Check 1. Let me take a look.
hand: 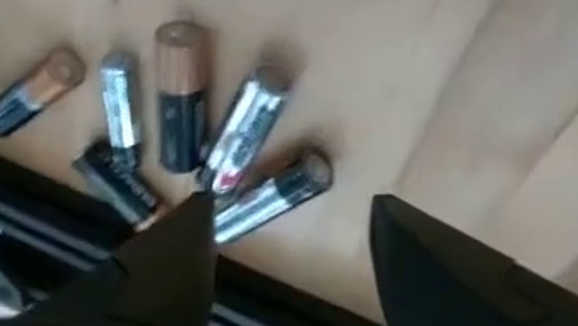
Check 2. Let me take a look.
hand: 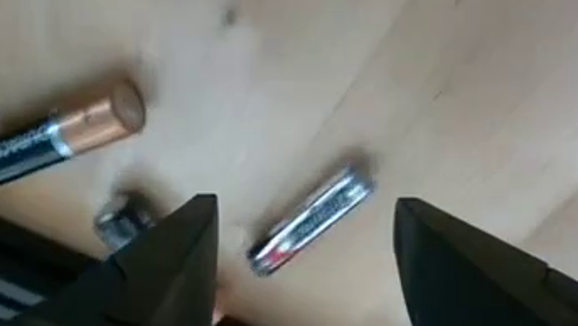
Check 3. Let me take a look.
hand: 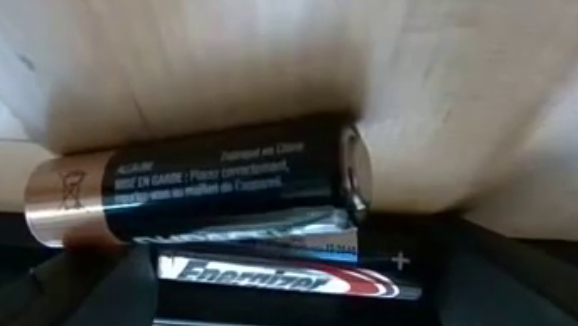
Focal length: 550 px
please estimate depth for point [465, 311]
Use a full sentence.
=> From the lens, point [465, 311] is about 3.8in away.
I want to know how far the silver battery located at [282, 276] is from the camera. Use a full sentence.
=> From the lens, the silver battery located at [282, 276] is about 3.9in away.
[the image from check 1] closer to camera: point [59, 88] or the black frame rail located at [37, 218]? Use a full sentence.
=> The nearer to the camera, of point [59, 88] and the black frame rail located at [37, 218], is point [59, 88].
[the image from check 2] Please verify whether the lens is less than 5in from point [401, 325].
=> No.
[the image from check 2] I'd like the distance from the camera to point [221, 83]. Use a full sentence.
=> Point [221, 83] has a depth from the camera of 5.1in.
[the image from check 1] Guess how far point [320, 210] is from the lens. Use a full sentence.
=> Point [320, 210] has a depth from the camera of 7.2in.
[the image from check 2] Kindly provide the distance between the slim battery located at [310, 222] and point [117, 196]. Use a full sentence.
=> The real-world distance between the slim battery located at [310, 222] and point [117, 196] is approximately 2.2in.
